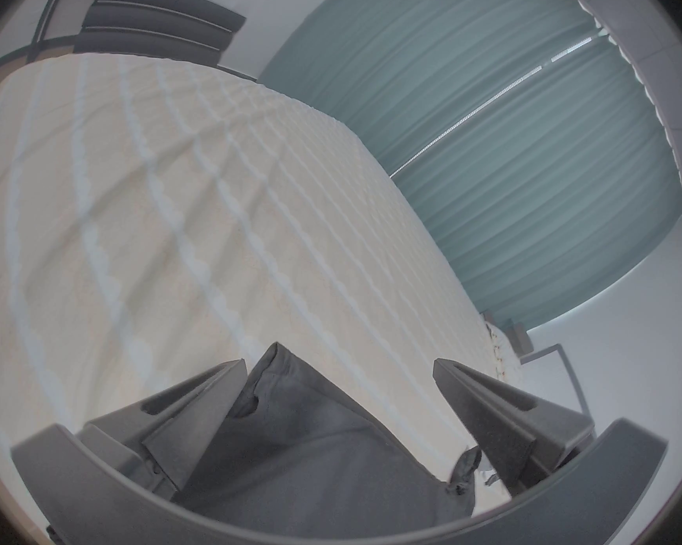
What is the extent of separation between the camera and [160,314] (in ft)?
0.397

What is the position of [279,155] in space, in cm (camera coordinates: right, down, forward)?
(-11.8, -22.3, 34.4)

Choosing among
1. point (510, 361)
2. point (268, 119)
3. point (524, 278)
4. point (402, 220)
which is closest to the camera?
point (268, 119)

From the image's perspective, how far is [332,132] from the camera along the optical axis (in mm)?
736

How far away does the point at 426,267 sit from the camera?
699mm

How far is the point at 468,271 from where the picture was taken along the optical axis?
1447 millimetres

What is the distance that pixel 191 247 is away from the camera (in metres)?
0.161

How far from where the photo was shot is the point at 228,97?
31.0 cm

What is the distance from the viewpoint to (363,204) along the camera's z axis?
1.770ft

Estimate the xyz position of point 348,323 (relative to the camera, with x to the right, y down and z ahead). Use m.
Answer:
(0.010, 0.069, 0.274)

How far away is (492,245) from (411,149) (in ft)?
3.034

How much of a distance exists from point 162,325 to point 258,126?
404 mm

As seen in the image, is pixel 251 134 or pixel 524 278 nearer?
pixel 251 134

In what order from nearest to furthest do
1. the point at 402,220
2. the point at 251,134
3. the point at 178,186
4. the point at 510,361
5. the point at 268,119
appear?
the point at 178,186 < the point at 251,134 < the point at 268,119 < the point at 402,220 < the point at 510,361

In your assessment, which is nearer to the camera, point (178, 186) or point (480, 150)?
point (178, 186)

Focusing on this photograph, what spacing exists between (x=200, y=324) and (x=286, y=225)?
17.3 centimetres

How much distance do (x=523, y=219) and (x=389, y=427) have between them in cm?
162.1

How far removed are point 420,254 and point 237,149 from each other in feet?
2.176

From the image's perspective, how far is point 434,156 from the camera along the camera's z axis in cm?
123.4

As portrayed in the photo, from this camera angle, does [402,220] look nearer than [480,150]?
Yes

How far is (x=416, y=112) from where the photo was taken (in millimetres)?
1154

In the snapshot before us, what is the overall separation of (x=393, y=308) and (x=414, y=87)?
162.0 cm

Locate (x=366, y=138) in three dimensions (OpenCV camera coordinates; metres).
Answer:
(0.200, -1.017, 1.366)
